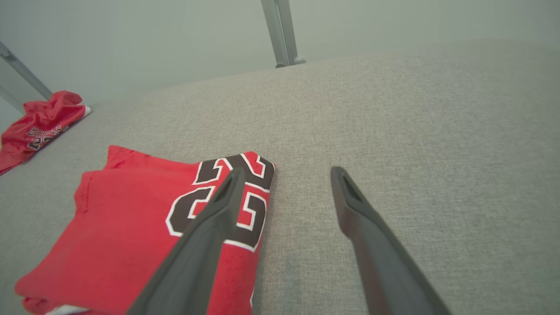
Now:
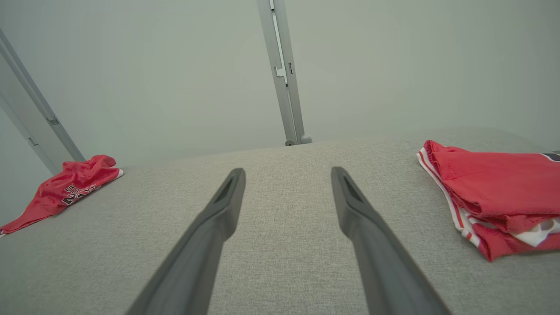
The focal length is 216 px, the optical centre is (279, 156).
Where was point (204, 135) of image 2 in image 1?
[182, 61]
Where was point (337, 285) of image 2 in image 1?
[323, 228]
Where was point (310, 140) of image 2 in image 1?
[304, 61]
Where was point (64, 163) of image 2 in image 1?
[24, 105]
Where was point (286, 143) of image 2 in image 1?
[276, 67]
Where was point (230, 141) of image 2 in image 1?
[213, 67]
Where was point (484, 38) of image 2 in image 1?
out of view
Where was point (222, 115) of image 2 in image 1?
[199, 34]
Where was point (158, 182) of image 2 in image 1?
[126, 118]
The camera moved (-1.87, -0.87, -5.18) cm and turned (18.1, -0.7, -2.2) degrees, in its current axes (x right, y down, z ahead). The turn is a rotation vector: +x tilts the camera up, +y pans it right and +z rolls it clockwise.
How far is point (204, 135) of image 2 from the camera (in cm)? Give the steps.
Same point in image 1: (182, 61)
Lens distortion: small
With the camera's turn undone = (182, 61) rotated by (-18.1, 0.7, 2.2) degrees = (195, 132)
Parallax in x = 195 - 204 = -9 px, too small to triangulate
Estimated depth ≈ 85.2 cm
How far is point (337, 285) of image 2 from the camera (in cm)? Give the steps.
Same point in image 1: (323, 228)
Lens distortion: small
With the camera's turn undone = (323, 228) rotated by (-18.1, 0.7, 2.2) degrees = (329, 319)
Parallax in y = 319 - 285 = 34 px
Pixels from centre = 319 - 156 = 163 px
Depth = (focal length · move down - pixels from centre · move ahead) / parallax = (216 · (-0.87) - 163 · (-5.18)) / 34 = (-187.92 - (-844.34)) / 34 = 656.42 / 34 = 19.3 cm
